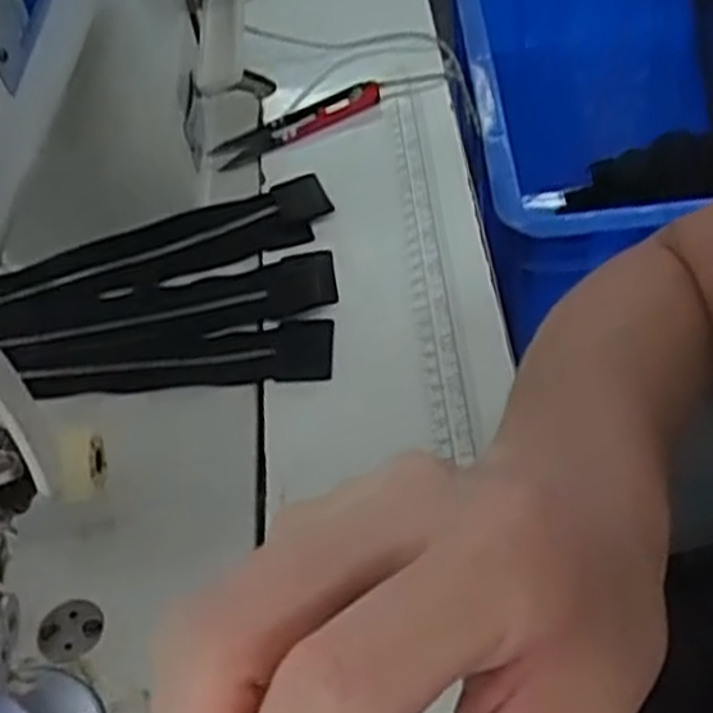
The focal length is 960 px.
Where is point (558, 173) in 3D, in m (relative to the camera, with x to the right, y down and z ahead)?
(0.209, -0.189, 0.984)

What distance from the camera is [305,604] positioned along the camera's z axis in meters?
0.141

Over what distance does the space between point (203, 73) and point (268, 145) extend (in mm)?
74

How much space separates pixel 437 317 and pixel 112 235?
176 millimetres

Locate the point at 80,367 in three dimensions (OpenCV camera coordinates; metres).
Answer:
(-0.132, 0.005, 0.460)

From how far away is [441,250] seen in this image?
0.479m

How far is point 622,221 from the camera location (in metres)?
0.568

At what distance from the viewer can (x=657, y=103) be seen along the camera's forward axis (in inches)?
39.09

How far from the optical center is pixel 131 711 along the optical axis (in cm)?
34.0

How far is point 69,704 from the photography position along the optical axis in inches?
13.56

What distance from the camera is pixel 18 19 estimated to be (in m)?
0.310

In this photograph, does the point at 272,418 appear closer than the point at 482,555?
No

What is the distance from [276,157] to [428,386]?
0.194 meters

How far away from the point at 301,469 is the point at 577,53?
2.426ft

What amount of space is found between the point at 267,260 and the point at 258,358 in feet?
0.226

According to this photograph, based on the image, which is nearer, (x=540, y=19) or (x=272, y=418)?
(x=272, y=418)

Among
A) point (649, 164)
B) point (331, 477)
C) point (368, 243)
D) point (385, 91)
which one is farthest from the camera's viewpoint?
point (649, 164)

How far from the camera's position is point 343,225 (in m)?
0.500

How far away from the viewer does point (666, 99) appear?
0.991 m

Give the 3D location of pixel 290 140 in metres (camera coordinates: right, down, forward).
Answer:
(-0.038, -0.126, 0.559)

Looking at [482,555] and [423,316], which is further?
[423,316]

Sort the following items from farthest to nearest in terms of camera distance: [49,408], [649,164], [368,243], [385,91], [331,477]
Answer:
[649,164] → [385,91] → [368,243] → [49,408] → [331,477]

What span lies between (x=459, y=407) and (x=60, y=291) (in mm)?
219
